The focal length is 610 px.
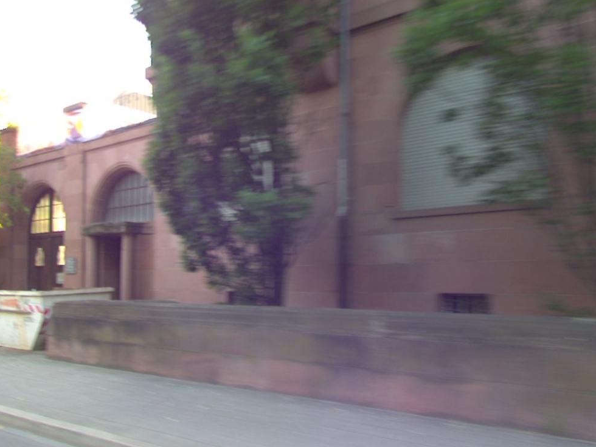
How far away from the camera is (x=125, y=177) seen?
15.5 m

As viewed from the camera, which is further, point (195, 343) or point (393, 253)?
point (393, 253)

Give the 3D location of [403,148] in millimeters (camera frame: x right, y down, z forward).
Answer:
(1728, -1197, 10535)

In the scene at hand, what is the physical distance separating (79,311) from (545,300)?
24.8 ft

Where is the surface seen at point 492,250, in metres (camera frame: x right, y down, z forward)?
(2.84, 0.41, 9.32)

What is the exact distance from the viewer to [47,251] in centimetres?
1762

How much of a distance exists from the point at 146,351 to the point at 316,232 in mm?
3723

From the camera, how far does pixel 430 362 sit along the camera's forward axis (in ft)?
21.8

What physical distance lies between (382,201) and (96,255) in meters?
8.02

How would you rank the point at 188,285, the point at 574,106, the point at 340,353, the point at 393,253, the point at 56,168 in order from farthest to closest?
the point at 56,168
the point at 188,285
the point at 393,253
the point at 340,353
the point at 574,106

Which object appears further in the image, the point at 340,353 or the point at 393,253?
the point at 393,253

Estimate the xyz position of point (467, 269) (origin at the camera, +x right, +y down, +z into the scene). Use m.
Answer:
(2.54, 0.69, 9.48)

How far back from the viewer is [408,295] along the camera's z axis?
997 centimetres

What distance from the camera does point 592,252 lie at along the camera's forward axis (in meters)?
6.94

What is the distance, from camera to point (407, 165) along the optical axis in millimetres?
10542

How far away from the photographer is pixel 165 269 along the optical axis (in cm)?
1345

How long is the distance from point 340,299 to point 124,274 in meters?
5.89

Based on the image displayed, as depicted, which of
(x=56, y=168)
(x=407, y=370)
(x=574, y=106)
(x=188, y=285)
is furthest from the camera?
(x=56, y=168)

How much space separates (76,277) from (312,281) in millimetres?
7780

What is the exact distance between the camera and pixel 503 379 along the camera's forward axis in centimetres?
618

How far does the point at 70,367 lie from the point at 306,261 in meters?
4.64

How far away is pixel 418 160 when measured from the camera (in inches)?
411

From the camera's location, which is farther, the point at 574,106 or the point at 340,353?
the point at 340,353
